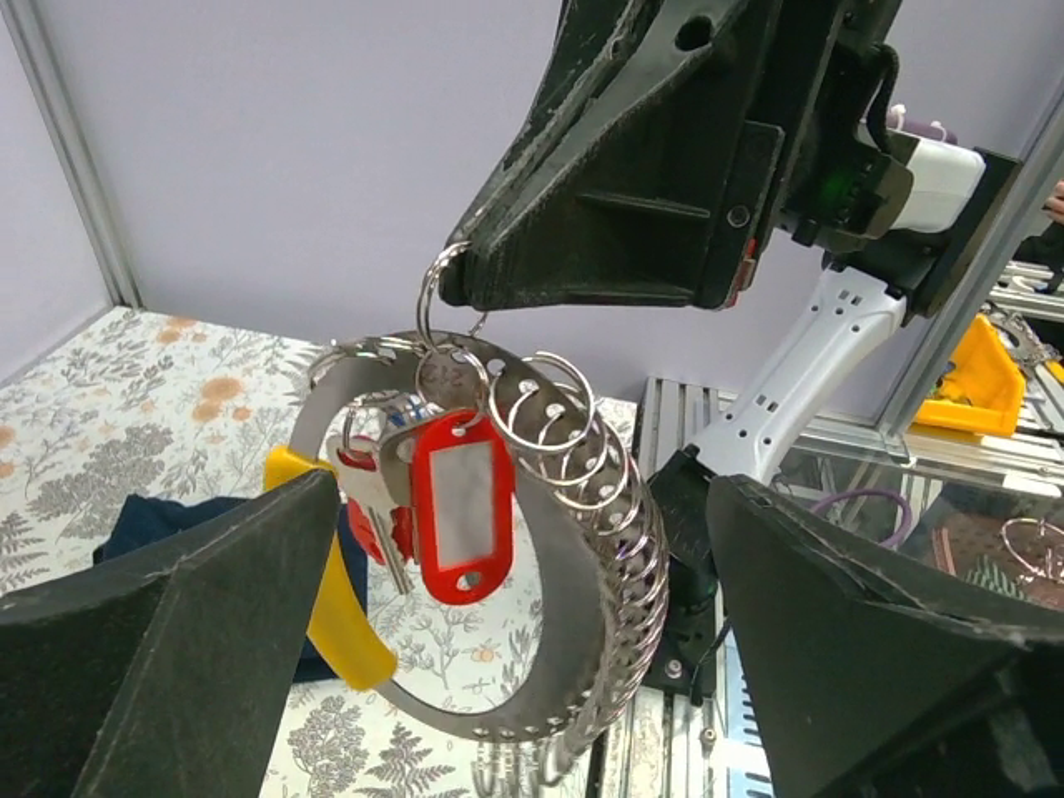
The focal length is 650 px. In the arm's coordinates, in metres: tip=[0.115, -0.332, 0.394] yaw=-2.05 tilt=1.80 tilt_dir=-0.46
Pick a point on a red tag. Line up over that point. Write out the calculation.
Red tag: pixel (461, 501)
Spot straight below the gripper: (519, 488)
Gap right in the picture ≈ -0.013 m
Gap up in the picture ≈ -0.008 m
Picture right, in the arm's axes = (cos(yaw), sin(yaw)) = (cos(-2.05), sin(-2.05)) = (-0.461, -0.887)
Picture up, in the arm's axes = (-sin(yaw), cos(yaw)) = (0.887, -0.461)
Move = gap right × picture right + gap up × picture up = -0.013 × (-0.461, -0.887) + (-0.008) × (0.887, -0.461) = (-0.001, 0.015) m
New position = tip + move = (0.115, -0.332) + (-0.001, 0.015) = (0.114, -0.317) m
Distance to move = √((-0.001)² + 0.015²) = 0.015 m
Lined up before moving (within 0.02 m)? 0.015 < 0.02, so yes
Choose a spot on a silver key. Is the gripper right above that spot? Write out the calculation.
Silver key: pixel (378, 512)
Spot straight below the gripper: (519, 488)
Gap right in the picture ≈ -0.033 m
Gap up in the picture ≈ -0.002 m
Picture right, in the arm's axes = (cos(yaw), sin(yaw)) = (cos(-2.05), sin(-2.05)) = (-0.461, -0.887)
Picture up, in the arm's axes = (-sin(yaw), cos(yaw)) = (0.887, -0.461)
Move = gap right × picture right + gap up × picture up = -0.033 × (-0.461, -0.887) + (-0.002) × (0.887, -0.461) = (0.013, 0.030) m
New position = tip + move = (0.115, -0.332) + (0.013, 0.030) = (0.128, -0.302) m
Distance to move = √(0.013² + 0.030²) = 0.033 m
Lined up (within 0.02 m)? 0.033 ≥ 0.02, so no
